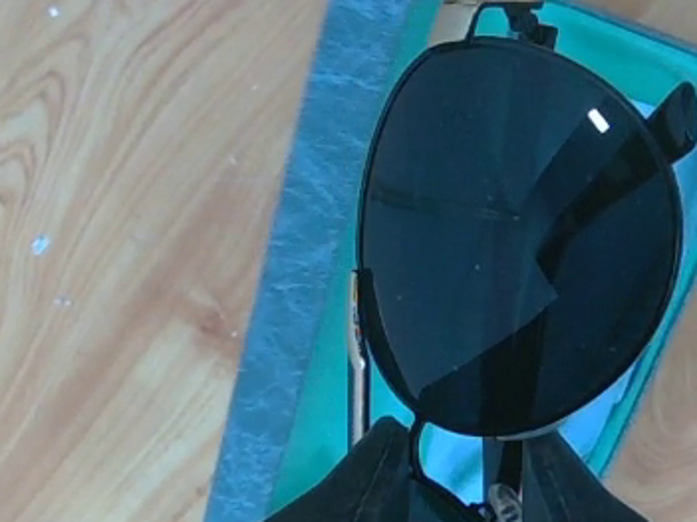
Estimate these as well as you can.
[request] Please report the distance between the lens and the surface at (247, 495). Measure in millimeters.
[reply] 203 mm
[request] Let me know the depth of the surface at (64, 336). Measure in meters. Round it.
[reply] 0.34 m
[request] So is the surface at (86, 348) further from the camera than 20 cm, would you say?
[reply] yes
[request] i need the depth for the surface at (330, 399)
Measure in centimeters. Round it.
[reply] 19 cm
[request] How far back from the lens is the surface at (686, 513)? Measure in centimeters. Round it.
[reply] 24 cm
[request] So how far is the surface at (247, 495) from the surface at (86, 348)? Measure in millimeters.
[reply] 153 mm
